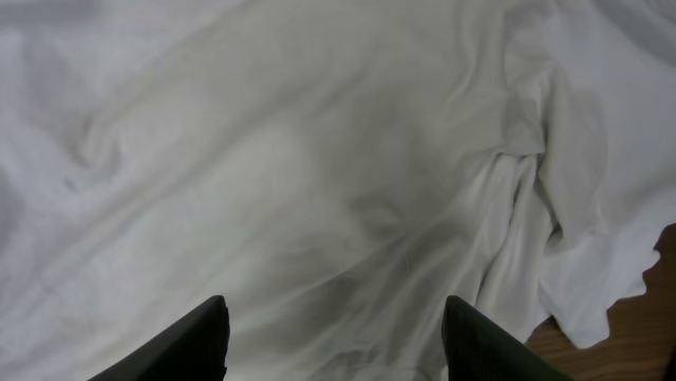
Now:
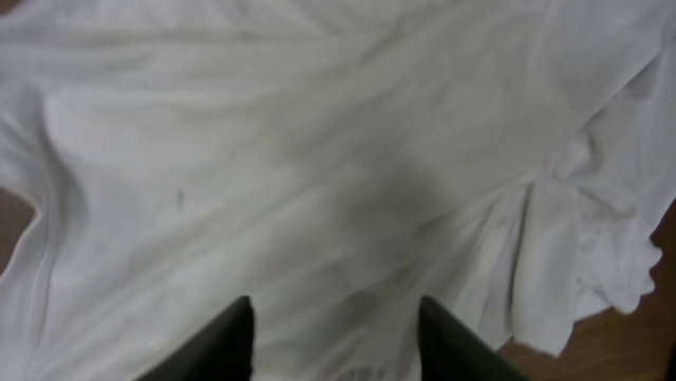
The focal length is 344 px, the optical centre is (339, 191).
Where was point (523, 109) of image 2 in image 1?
[556, 84]
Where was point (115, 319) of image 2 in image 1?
[133, 273]
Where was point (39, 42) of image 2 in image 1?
out of view
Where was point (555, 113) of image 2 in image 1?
[588, 91]
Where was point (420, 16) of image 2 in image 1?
out of view
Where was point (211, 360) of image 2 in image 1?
on the gripper
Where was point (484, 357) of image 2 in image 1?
on the gripper
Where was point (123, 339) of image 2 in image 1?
[139, 294]
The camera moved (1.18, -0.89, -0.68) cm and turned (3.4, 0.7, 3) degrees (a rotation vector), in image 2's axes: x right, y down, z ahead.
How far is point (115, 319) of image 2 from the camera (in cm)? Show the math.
In image 1: (133, 273)
Lens distortion: small
With the camera's turn undone = (133, 273) rotated by (-3.4, -0.7, -3) degrees = (129, 307)
Disparity in x = 129 - 115 = 14 px
Pixels from centre = 129 - 339 = -210 px
Depth = (focal length × move right - pixels from centre × move ahead) / disparity = (344 × 1.18 - (-210) × (-0.68)) / 14 = (405.92 - 142.8) / 14 = 263.12 / 14 = 18.8 cm
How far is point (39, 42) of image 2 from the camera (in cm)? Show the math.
In image 1: out of view, so can't triangulate
Depth ≈ 15.8 cm
